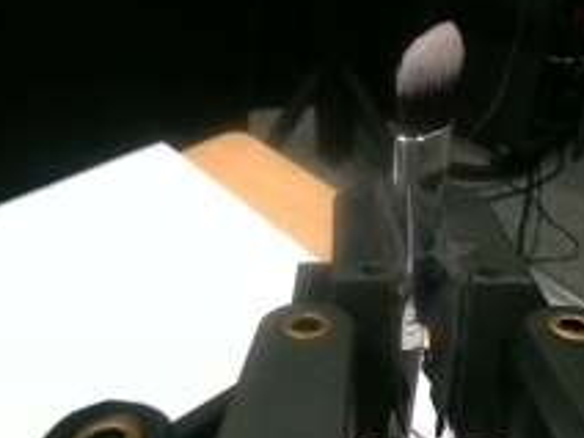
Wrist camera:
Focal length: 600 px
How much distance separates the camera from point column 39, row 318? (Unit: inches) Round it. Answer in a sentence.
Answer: I'd say 18 inches.
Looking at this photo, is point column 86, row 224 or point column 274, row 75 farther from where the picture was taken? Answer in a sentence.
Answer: It's point column 274, row 75.
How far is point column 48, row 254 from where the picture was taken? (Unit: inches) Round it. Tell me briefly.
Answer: Around 21 inches.
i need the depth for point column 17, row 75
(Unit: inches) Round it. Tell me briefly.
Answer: About 40 inches from the camera.
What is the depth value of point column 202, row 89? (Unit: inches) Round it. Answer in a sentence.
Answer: It's 54 inches away.
